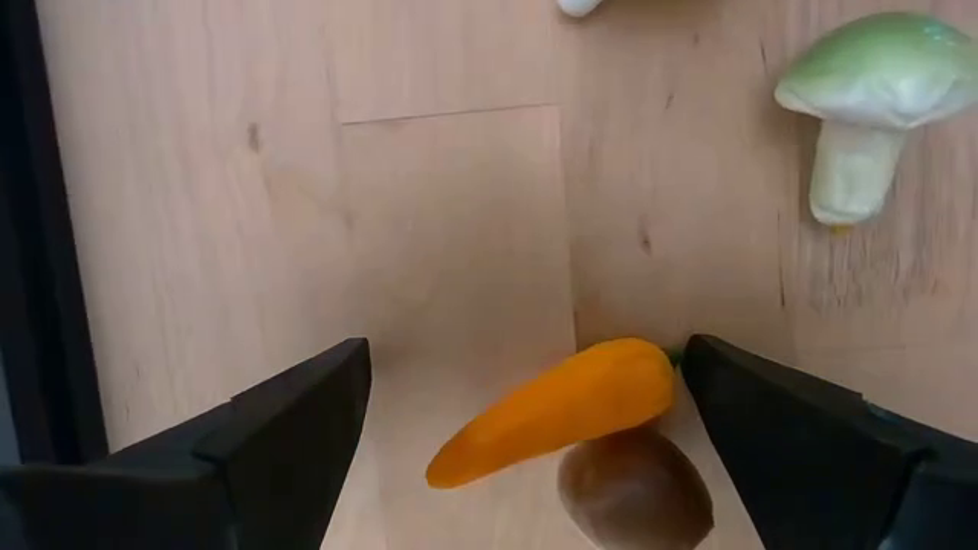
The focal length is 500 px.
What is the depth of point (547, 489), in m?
0.11
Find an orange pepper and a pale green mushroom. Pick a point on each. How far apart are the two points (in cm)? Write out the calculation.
Orange pepper: at (558, 404), depth ~ 9.0 cm
Pale green mushroom: at (859, 107), depth ~ 8.2 cm
Difference across the image ~ 7.1 cm
Depth difference = 9.0 - 8.2 = 0.8 cm
Straight-line distance = sqrt(difference across the image**2 + depth difference**2) = sqrt(7.1**2 + 0.8**2) = 7.1 cm
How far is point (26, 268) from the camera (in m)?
0.10
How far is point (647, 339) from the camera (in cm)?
10.3
